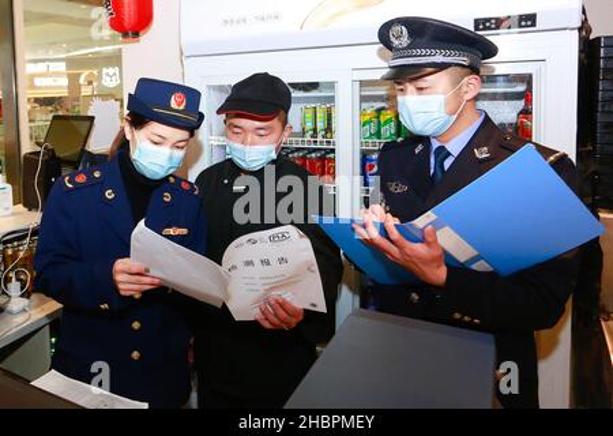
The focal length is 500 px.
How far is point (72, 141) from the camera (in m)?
2.895
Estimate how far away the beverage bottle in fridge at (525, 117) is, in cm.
199.8
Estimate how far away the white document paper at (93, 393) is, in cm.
92.4
